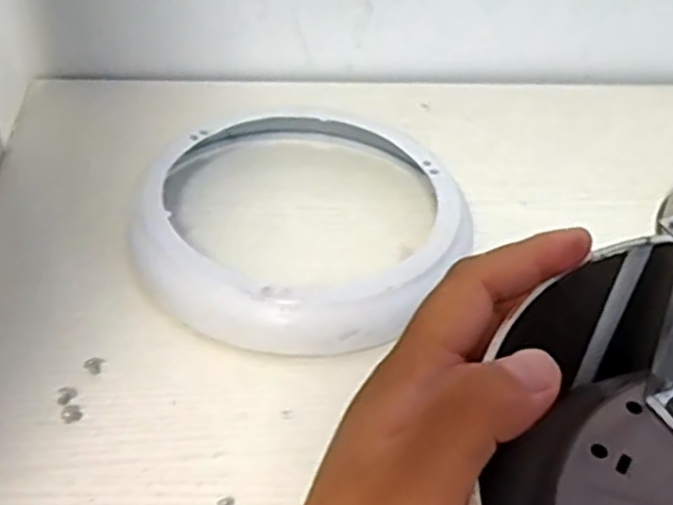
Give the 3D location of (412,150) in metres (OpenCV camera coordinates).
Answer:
(0.049, -0.066, 0.482)

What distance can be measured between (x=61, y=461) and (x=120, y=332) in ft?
0.26

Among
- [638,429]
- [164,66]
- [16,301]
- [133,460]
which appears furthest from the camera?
[164,66]

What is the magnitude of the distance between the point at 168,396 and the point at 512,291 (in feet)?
0.67

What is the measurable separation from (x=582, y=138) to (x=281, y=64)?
24.5cm

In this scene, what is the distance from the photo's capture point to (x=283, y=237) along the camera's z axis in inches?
17.84

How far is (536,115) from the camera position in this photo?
0.59 metres

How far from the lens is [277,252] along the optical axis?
1.449 ft

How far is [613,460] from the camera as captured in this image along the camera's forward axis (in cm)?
21.5

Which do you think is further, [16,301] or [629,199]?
[629,199]

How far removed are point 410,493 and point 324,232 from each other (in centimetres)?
30.4

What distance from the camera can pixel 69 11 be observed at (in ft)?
1.80

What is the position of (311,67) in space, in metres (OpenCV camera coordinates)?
(-0.020, -0.151, 0.611)

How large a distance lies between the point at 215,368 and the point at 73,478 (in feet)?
0.27

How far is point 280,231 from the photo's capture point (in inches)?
18.06

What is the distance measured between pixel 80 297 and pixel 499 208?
0.27 metres

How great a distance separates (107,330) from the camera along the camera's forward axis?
1.273ft

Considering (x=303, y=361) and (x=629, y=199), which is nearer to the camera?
(x=303, y=361)

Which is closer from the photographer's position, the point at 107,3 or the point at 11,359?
the point at 11,359

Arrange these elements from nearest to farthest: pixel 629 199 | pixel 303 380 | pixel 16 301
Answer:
pixel 303 380
pixel 16 301
pixel 629 199

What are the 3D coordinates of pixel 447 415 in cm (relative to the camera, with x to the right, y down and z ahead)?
(2.5, 3.7, 16.7)

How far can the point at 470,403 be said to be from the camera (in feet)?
0.55

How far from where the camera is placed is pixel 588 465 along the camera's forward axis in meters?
0.21
